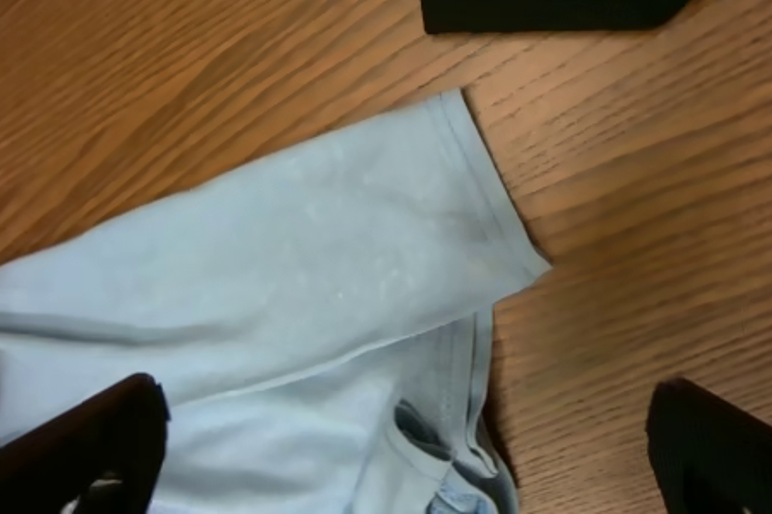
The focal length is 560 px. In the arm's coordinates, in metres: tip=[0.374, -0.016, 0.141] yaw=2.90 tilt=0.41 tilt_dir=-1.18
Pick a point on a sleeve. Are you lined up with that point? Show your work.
Sleeve: pixel (360, 256)
Where the gripper would land: (492, 251)
Error right in the picture ≈ -0.060 m
Error up in the picture ≈ -0.006 m
Picture right, in the arm's axes = (cos(yaw), sin(yaw)) = (cos(2.90), sin(2.90)) = (-0.971, 0.239)
Picture up, in the arm's axes = (-sin(yaw), cos(yaw)) = (-0.239, -0.971)
Move = error right · picture right + error up · picture up = -0.060 · (-0.971, 0.239) + (-0.006) · (-0.239, -0.971) = (0.060, -0.009) m
New position = tip + move = (0.374, -0.016) + (0.060, -0.009) = (0.434, -0.025) m
Distance to move = √(0.060² + (-0.009)²) = 0.061 m
Lined up (within 0.02 m)? 0.061 ≥ 0.02, so no
